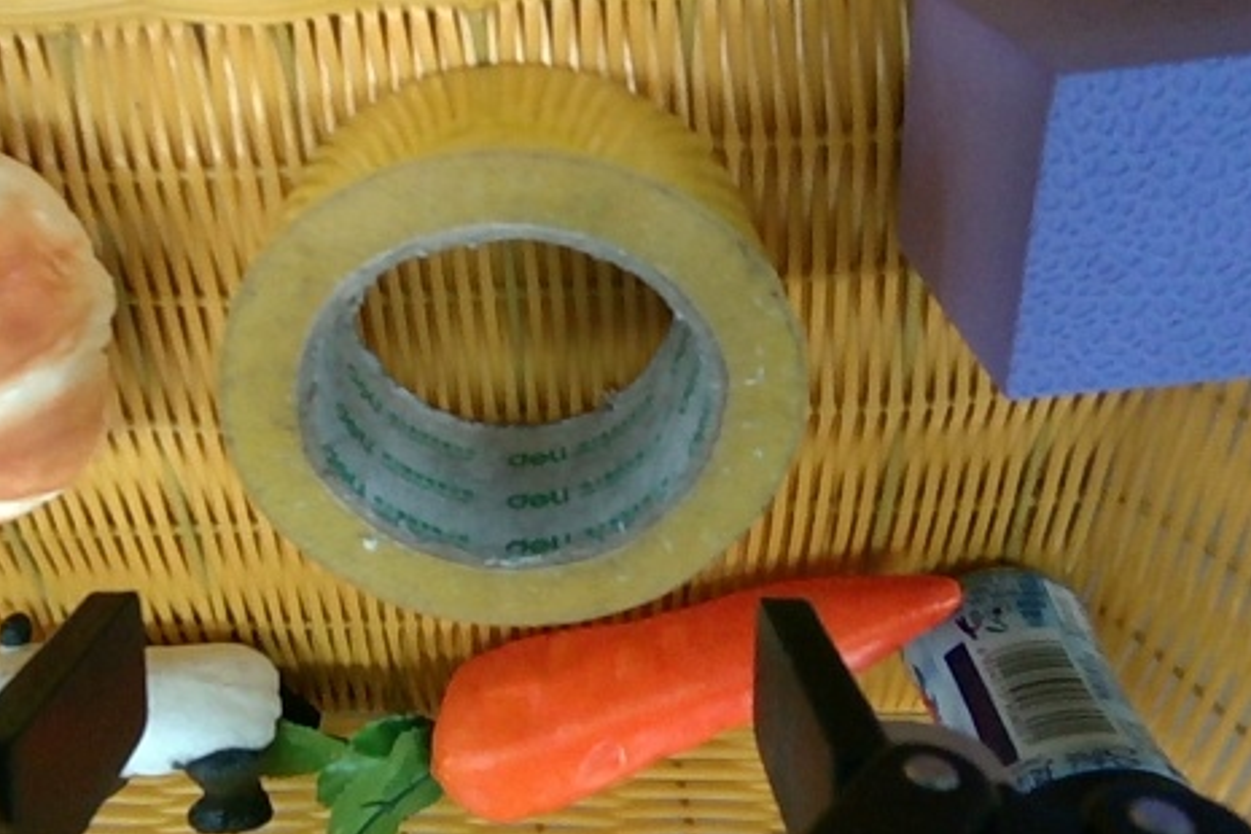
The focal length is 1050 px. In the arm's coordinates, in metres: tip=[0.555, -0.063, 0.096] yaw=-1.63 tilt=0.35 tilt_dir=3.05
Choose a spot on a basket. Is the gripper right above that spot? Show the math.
Basket: pixel (173, 57)
Where the gripper would land: (474, 353)
Gap right in the image ≈ -0.061 m
Gap up in the image ≈ 0.073 m
Image right, in the arm's axes = (cos(yaw), sin(yaw)) = (cos(-1.63), sin(-1.63)) = (-0.059, -0.998)
Image up, in the arm's axes = (-sin(yaw), cos(yaw)) = (0.998, -0.059)
Move = gap right · image right + gap up · image up = -0.061 · (-0.059, -0.998) + 0.073 · (0.998, -0.059) = (0.076, 0.057) m
Target = tip + move = (0.555, -0.063) + (0.076, 0.057) = (0.631, -0.006) m
Distance to move = √(0.076² + 0.057²) = 0.095 m
Lined up (within 0.02 m)? 0.095 ≥ 0.02, so no
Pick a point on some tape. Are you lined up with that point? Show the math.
Tape: pixel (496, 523)
Where the gripper would land: (474, 353)
Gap right in the image ≈ 0.005 m
Gap up in the image ≈ -0.023 m
Image right, in the arm's axes = (cos(yaw), sin(yaw)) = (cos(-1.63), sin(-1.63)) = (-0.059, -0.998)
Image up, in the arm's axes = (-sin(yaw), cos(yaw)) = (0.998, -0.059)
Move = gap right · image right + gap up · image up = 0.005 · (-0.059, -0.998) + (-0.023) · (0.998, -0.059) = (-0.023, -0.004) m
Target = tip + move = (0.555, -0.063) + (-0.023, -0.004) = (0.532, -0.067) m
Distance to move = √((-0.023)² + (-0.004)²) = 0.023 m
Lined up (within 0.02 m)? 0.023 ≥ 0.02, so no
